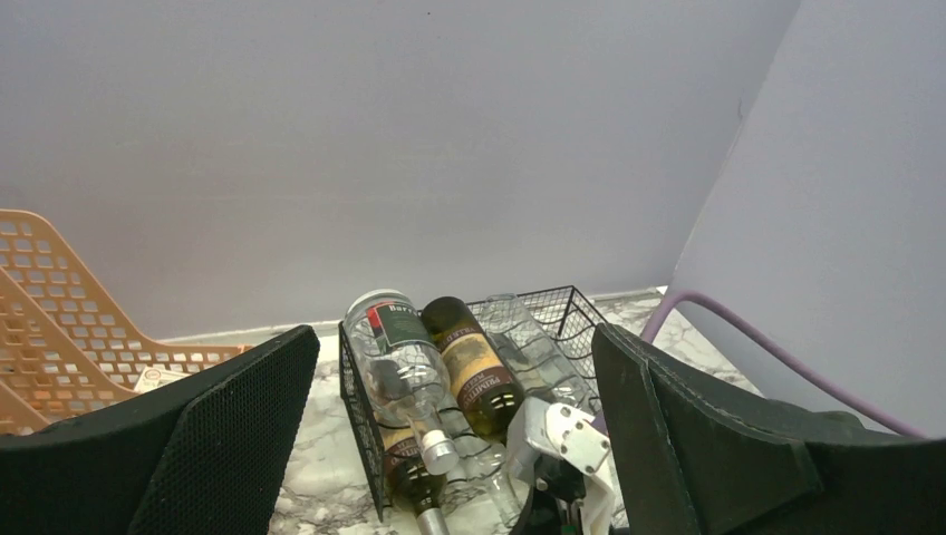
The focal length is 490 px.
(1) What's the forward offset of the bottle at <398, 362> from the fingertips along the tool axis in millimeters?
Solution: 179 mm
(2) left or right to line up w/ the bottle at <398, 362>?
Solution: left
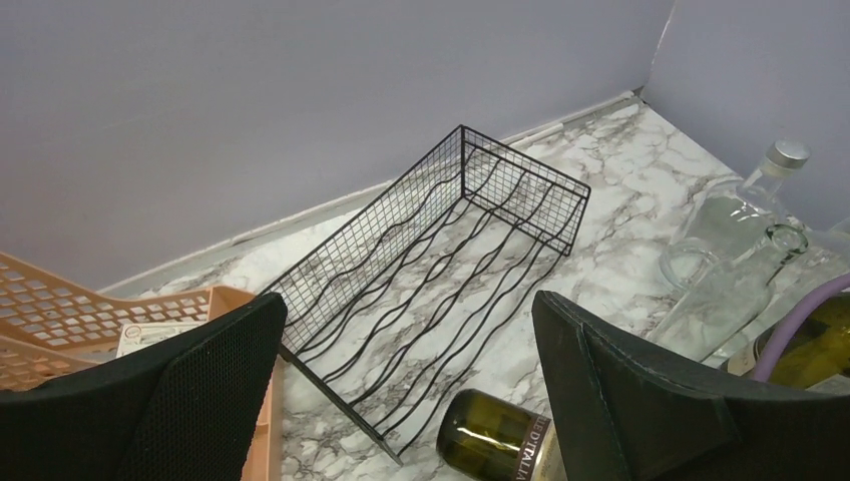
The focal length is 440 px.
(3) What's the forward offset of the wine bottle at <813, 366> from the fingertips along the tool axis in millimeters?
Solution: 72 mm
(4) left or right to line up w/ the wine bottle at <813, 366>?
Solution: right
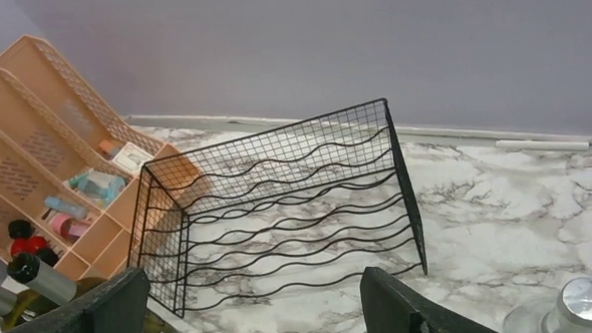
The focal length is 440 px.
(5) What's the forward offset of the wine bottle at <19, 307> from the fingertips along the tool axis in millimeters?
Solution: 152 mm
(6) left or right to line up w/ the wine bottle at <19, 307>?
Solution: left
